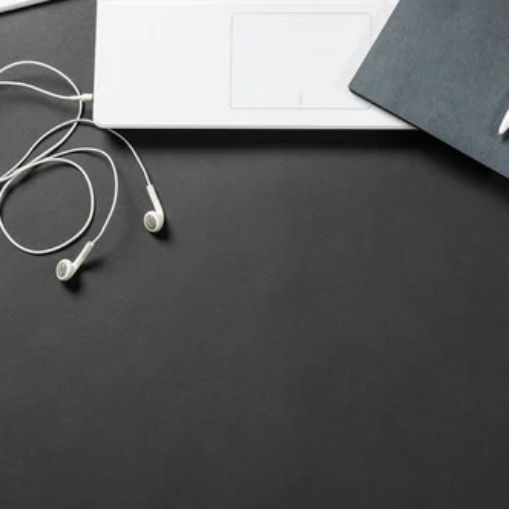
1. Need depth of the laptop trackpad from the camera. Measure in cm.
106.4
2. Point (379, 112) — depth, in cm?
105.8
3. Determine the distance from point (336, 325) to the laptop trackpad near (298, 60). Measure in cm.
20.4
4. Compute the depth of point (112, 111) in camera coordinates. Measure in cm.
106.1
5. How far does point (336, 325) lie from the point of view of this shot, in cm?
106.3
